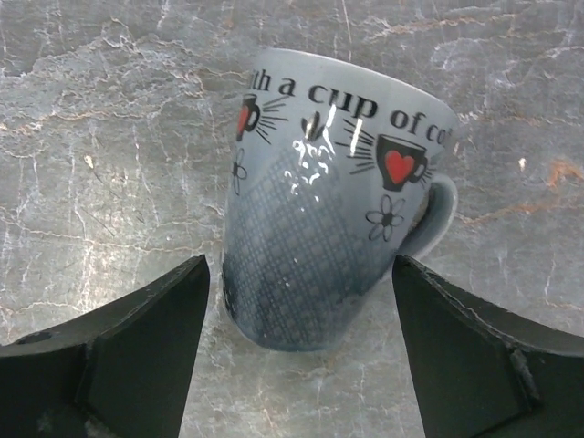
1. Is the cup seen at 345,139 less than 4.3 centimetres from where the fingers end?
No
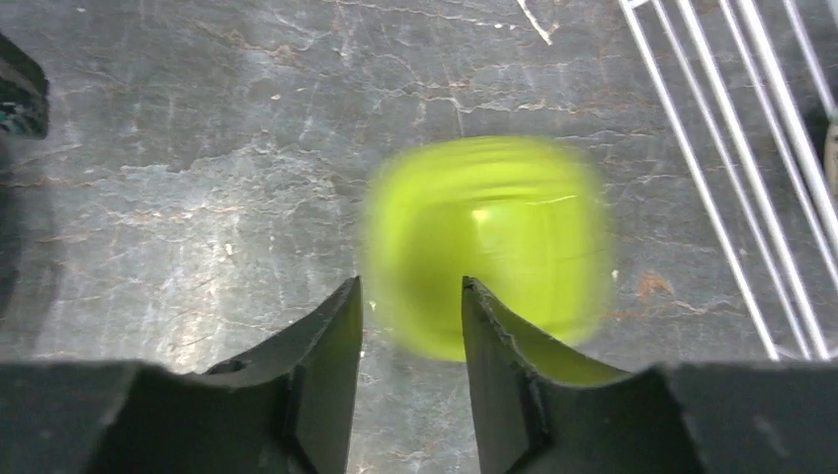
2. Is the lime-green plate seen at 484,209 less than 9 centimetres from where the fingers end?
Yes
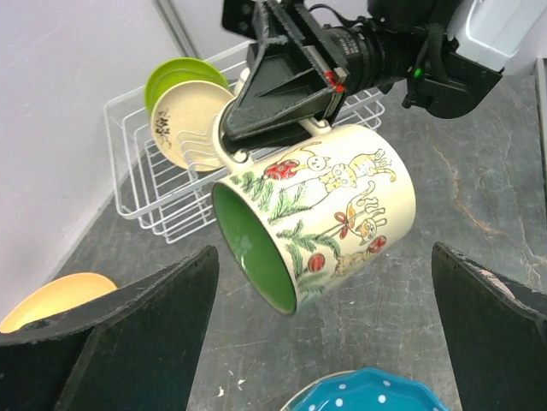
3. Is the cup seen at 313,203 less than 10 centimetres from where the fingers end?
Yes
